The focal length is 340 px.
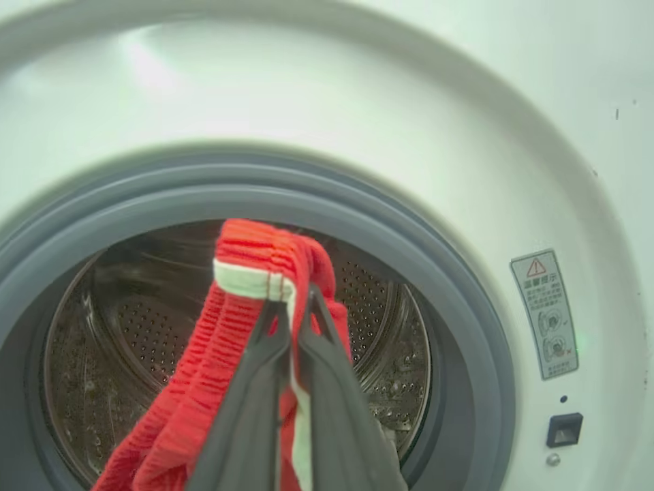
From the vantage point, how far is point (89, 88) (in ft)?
0.398

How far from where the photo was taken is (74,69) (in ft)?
0.393

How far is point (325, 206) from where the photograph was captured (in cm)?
14.6

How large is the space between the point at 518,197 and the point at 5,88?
22.7 centimetres

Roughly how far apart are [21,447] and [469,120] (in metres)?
0.320

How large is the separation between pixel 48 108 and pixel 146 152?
41 mm

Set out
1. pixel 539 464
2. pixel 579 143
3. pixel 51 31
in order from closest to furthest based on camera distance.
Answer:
pixel 51 31 < pixel 579 143 < pixel 539 464

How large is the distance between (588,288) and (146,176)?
222 millimetres

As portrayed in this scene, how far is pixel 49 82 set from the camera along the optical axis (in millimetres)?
119

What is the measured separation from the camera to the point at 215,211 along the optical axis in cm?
13.9

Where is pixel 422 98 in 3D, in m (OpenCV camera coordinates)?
(0.041, -0.063, 0.146)

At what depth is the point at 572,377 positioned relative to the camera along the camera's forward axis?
0.648 feet

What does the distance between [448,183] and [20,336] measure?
0.781ft

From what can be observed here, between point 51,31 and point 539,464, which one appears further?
point 539,464

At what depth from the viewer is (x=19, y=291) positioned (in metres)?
0.132

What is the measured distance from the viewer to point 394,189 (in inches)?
5.99

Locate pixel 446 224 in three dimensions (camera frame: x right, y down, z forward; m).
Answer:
(0.055, -0.010, 0.161)

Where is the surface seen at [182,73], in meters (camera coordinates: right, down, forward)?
(-0.058, -0.069, 0.127)

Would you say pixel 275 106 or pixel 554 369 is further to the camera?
pixel 554 369

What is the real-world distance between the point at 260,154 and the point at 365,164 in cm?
4.5

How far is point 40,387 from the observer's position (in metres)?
0.212

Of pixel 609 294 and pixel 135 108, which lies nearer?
pixel 135 108

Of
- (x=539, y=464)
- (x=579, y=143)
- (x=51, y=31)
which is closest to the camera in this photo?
(x=51, y=31)
